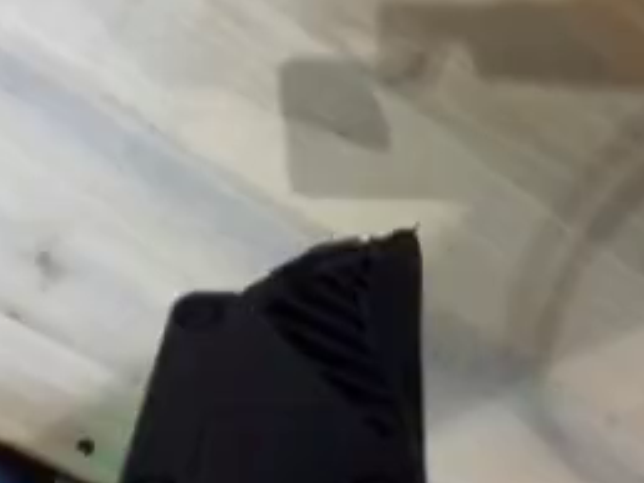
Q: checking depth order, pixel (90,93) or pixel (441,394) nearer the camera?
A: Pixel (90,93)
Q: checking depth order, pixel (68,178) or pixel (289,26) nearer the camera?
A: Pixel (289,26)
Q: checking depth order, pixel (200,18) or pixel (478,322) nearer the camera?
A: Pixel (200,18)
